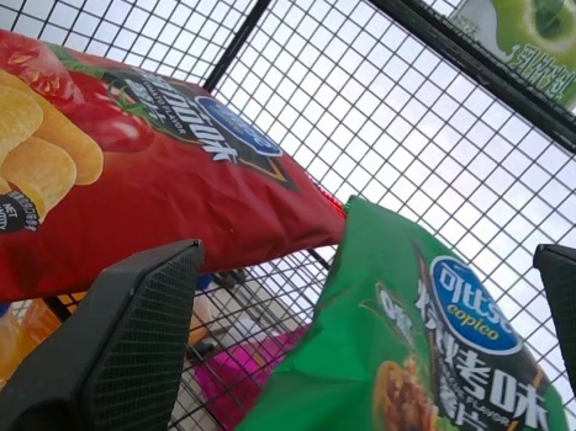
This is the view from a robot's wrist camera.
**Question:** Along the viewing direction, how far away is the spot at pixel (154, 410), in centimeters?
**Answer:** Maybe 7.6 centimeters.

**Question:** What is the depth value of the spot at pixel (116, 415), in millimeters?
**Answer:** Around 67 millimeters.

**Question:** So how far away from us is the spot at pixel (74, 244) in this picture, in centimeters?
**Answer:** Maybe 14.8 centimeters.

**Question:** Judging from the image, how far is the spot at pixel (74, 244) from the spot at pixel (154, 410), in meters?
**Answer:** Looks like 0.086 meters.

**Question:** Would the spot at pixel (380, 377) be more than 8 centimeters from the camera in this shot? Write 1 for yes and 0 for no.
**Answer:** 1

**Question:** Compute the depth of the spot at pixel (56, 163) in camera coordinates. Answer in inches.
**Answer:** 6.3 inches or so.

